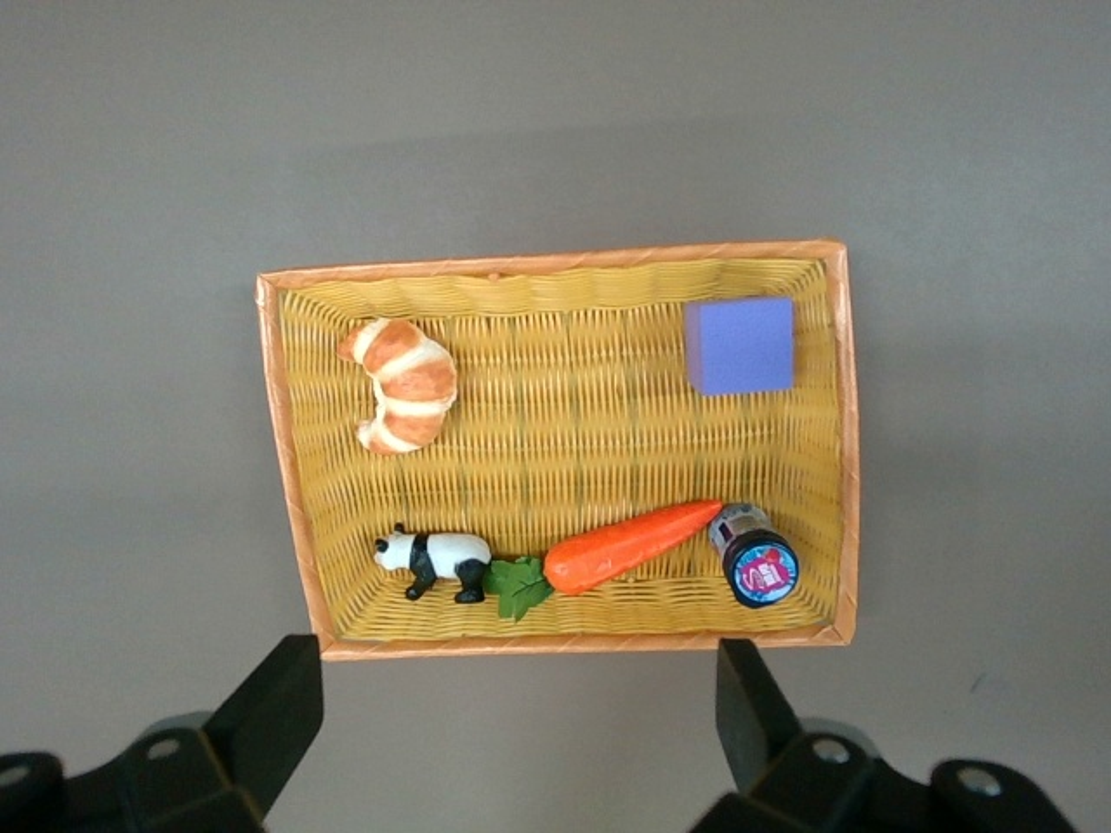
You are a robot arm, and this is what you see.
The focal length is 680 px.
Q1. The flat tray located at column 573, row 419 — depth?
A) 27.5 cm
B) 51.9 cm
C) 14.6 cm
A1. B

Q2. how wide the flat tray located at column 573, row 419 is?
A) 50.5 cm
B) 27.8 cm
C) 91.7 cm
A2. B

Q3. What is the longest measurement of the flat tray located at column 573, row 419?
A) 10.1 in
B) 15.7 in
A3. B

